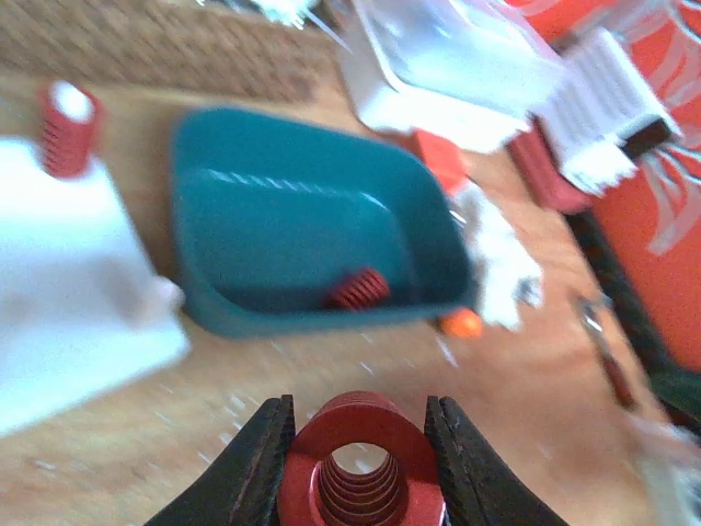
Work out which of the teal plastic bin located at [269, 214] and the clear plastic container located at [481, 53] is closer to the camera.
the teal plastic bin

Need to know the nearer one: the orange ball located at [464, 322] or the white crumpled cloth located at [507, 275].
the orange ball

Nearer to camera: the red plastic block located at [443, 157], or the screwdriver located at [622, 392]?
the red plastic block

